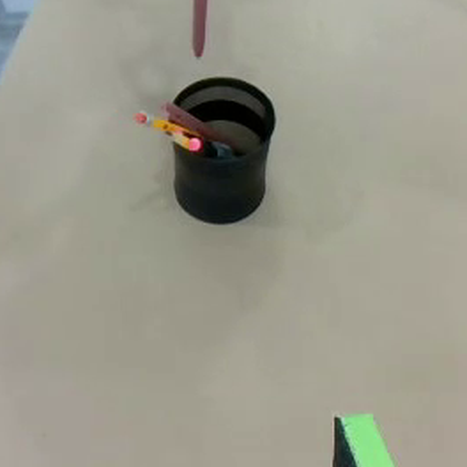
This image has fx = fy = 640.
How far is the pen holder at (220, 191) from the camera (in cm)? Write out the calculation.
Real size ≈ 12.3 cm
Opposite edges: (221, 223), (226, 78)
Apparent size = sqrt((226 - 221)^2 + (223 - 78)^2) = 145 px
Distance from the camera = focal length * real size / apparent size = 640 * 12.3 / 145 = 54.3 cm
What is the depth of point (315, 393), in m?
0.489
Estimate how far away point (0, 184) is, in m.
0.592
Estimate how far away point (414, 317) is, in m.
0.507
